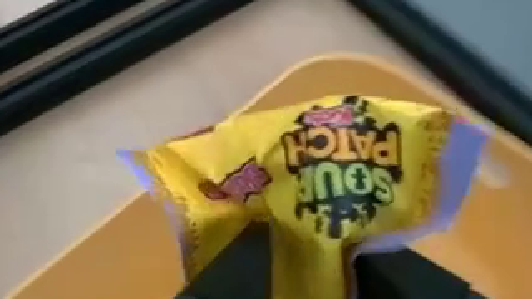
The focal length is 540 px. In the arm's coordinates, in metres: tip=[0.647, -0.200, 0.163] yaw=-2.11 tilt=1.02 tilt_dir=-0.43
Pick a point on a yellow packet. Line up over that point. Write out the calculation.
Yellow packet: pixel (346, 168)
Spot straight below the gripper: (308, 238)
Gap right in the picture: about 0.009 m
Gap up in the picture: about -0.002 m
Picture right, in the arm's axes = (cos(yaw), sin(yaw)) = (cos(-2.11), sin(-2.11)) = (-0.513, -0.858)
Picture up, in the arm's axes = (-sin(yaw), cos(yaw)) = (0.858, -0.513)
Move = gap right * picture right + gap up * picture up = 0.009 * (-0.513, -0.858) + (-0.002) * (0.858, -0.513) = (-0.006, -0.007) m
Target = tip + move = (0.647, -0.200) + (-0.006, -0.007) = (0.641, -0.207) m
Length of the move = sqrt((-0.006)^2 + (-0.007)^2) = 0.009 m
Lined up already (within 0.02 m)? 0.009 < 0.02, so yes
